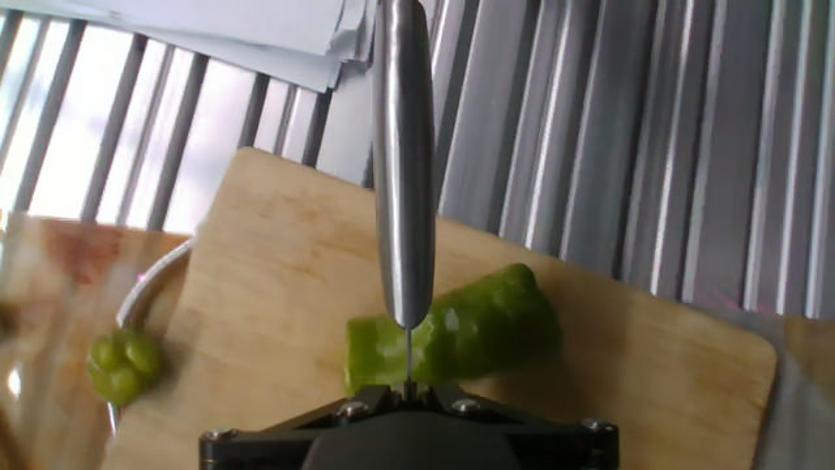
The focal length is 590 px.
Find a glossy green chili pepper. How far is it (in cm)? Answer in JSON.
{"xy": [125, 357], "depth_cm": 30.6}
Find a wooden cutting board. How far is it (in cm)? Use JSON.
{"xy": [662, 371], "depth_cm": 33.9}
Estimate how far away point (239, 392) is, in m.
0.33
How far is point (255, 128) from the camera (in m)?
0.36
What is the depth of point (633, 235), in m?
0.37
